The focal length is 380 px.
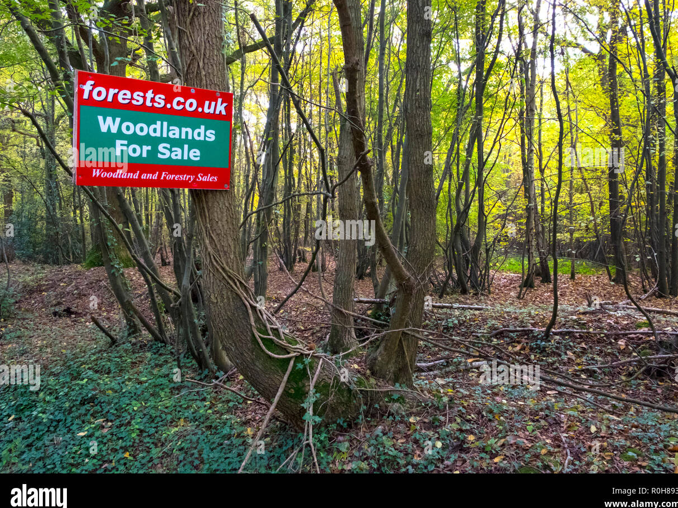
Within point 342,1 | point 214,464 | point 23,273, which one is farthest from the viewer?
point 23,273

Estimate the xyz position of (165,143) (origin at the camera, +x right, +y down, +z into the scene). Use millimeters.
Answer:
(-1260, -803, 2812)

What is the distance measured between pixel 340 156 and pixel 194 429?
4091mm

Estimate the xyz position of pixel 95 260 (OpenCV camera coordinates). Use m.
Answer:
(-7.73, 0.21, 12.30)

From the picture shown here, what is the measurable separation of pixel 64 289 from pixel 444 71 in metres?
12.0

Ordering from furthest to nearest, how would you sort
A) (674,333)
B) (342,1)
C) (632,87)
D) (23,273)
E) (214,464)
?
(23,273)
(632,87)
(674,333)
(214,464)
(342,1)

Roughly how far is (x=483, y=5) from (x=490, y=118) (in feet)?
8.44

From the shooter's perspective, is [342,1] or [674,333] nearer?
[342,1]

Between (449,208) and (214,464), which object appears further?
(449,208)

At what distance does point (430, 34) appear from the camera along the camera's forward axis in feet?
13.4

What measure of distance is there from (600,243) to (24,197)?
1960 cm

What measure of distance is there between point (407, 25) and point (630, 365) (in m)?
5.03

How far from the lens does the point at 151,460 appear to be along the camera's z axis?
3842mm

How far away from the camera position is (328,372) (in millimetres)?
3449

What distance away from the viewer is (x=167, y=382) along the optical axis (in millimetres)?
5472

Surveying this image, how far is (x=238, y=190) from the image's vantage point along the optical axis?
1664 cm

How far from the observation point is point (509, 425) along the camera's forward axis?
3.47 m

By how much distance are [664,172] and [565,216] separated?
19.5ft

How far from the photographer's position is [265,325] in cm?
330

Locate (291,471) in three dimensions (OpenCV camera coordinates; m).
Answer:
(-0.38, 1.75, 3.07)

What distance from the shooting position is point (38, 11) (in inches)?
213

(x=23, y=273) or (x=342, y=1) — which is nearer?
(x=342, y=1)
